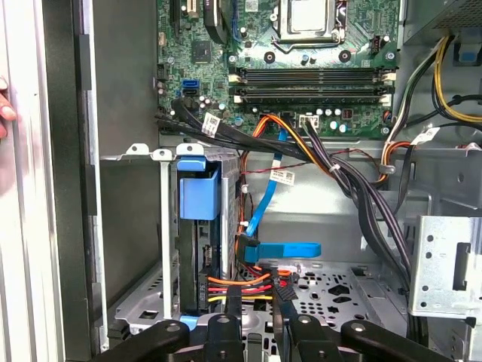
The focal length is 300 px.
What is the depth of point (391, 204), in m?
0.264
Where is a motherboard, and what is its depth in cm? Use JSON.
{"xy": [302, 60], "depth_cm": 30.3}
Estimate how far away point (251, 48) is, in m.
0.310
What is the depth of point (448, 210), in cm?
20.0
